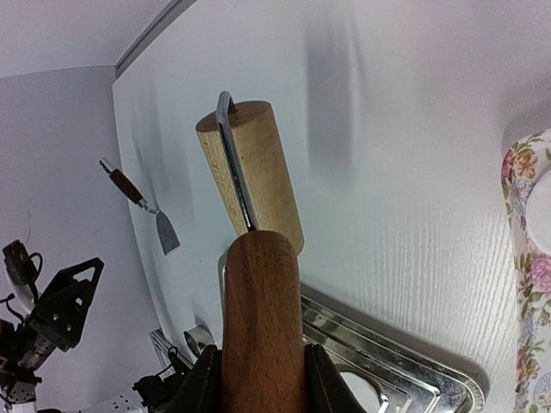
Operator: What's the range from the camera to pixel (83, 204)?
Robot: around 63.1 centimetres
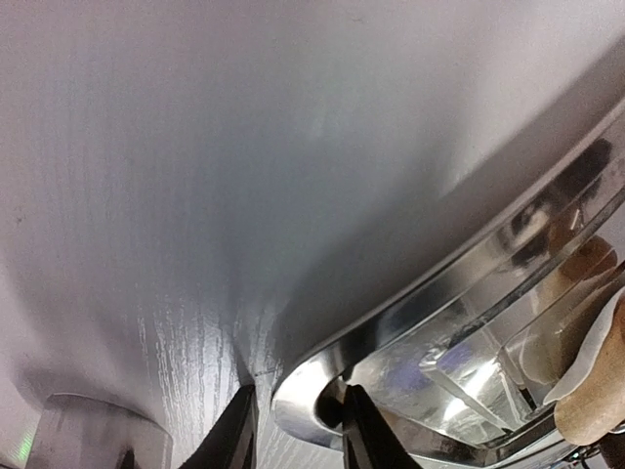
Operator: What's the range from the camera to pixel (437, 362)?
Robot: around 9.6 centimetres
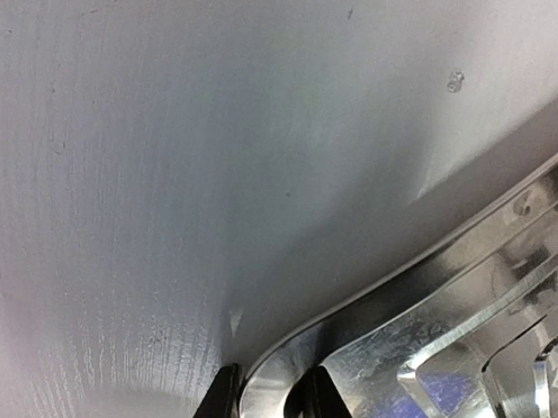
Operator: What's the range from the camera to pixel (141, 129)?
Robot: around 6.8 centimetres
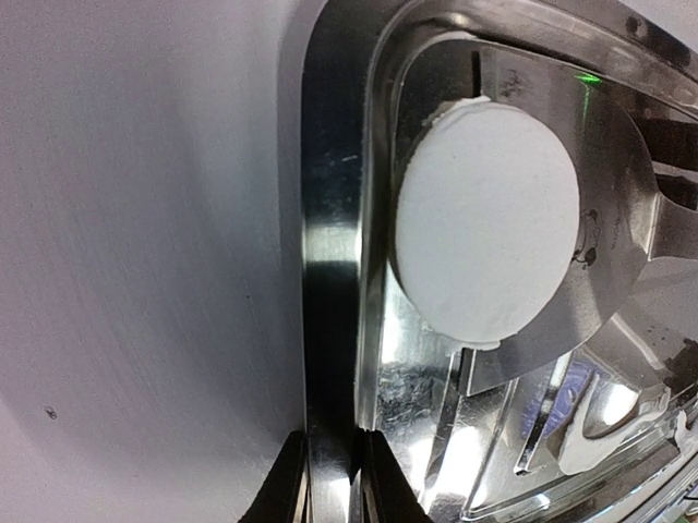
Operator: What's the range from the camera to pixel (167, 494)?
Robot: around 9.3 centimetres
